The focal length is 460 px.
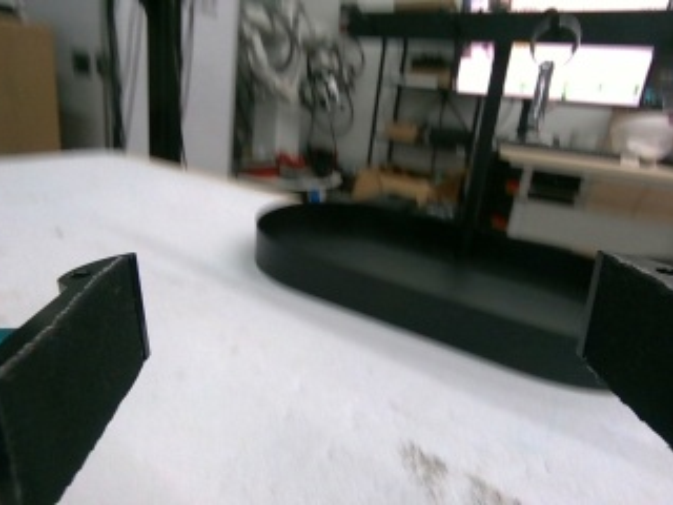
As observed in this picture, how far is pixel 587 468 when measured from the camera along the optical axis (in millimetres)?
190

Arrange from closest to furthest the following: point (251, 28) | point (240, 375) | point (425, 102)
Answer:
point (240, 375) < point (251, 28) < point (425, 102)

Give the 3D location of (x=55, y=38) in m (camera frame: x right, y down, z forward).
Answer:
(-1.264, -0.962, 1.977)

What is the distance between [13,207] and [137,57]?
1.41 m

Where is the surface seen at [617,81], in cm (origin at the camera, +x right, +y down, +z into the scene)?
(87.5, -53.6, 146.5)

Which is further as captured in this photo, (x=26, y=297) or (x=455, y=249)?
(x=455, y=249)

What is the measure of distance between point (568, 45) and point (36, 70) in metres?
2.10

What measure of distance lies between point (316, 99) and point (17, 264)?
2986mm

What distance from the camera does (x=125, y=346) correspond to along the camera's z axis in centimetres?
8.2

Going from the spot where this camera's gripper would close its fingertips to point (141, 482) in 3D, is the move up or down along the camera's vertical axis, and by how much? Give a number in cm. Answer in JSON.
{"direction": "down", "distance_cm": 7.4}

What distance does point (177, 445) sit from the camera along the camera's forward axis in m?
0.17

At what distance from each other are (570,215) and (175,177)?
1.58 m

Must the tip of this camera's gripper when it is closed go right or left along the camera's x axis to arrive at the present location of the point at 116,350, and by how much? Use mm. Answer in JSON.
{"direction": "left", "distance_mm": 42}

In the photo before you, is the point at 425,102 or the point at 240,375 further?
the point at 425,102

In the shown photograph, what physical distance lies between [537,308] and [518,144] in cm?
139.7

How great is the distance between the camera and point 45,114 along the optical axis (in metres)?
1.84

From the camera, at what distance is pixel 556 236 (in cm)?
179.1

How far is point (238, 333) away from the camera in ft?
0.84

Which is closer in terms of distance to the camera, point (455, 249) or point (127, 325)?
point (127, 325)

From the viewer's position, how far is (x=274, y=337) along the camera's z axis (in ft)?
0.84

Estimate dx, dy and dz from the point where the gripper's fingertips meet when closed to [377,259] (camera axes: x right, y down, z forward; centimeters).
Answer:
(3.1, 0.0, 27.3)

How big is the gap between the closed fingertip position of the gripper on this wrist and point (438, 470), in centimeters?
10.8

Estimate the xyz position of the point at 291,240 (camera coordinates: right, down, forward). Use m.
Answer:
(-0.040, -0.010, 0.400)

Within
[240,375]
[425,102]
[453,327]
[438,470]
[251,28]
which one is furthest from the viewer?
[425,102]

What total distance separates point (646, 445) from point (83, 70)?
2.34 m

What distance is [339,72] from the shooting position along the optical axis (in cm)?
308.1

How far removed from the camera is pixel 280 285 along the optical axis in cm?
32.1
